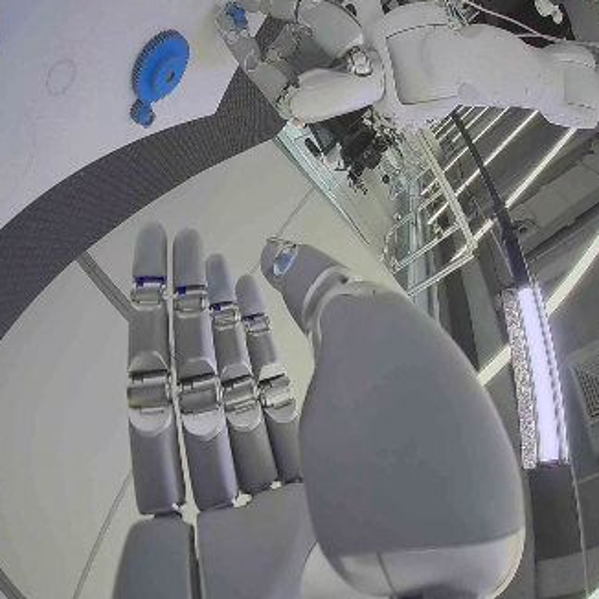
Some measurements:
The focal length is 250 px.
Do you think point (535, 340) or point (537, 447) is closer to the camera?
Point (537, 447)
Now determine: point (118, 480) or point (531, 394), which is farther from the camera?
Point (118, 480)
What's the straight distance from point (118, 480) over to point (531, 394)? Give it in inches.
58.8 in
